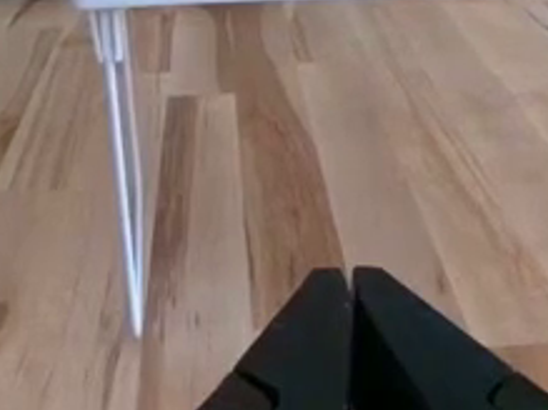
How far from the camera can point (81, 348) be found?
0.325m

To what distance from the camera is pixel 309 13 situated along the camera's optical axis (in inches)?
26.04

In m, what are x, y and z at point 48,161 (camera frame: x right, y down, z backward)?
(-0.127, -0.025, -0.457)

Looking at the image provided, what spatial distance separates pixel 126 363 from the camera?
1.044ft

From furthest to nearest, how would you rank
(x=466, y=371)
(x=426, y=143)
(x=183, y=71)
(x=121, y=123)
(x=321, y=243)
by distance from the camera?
(x=183, y=71), (x=426, y=143), (x=321, y=243), (x=121, y=123), (x=466, y=371)

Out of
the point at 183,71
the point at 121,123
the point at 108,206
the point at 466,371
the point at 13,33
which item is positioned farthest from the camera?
the point at 13,33

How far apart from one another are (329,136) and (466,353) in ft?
1.324

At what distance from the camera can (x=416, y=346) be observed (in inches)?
3.12

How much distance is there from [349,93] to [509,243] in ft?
0.593

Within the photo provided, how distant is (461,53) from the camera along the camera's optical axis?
0.586 metres

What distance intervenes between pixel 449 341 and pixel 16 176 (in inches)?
15.51

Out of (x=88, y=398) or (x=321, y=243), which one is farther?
(x=321, y=243)

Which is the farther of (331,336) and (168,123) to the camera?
(168,123)

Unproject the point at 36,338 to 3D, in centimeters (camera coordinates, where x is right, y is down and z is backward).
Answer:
(-9.6, 5.4, -33.1)

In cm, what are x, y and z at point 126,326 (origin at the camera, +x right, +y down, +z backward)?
(-6.1, 5.0, -33.7)

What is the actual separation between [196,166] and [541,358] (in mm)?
213

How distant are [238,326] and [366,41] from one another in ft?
1.089

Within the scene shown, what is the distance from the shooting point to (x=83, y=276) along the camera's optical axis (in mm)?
366

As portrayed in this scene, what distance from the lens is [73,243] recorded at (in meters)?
0.387

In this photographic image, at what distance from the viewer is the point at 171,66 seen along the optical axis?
571 millimetres

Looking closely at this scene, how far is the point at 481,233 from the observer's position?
15.50 inches

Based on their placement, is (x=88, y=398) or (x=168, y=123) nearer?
(x=88, y=398)

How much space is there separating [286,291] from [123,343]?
74 mm
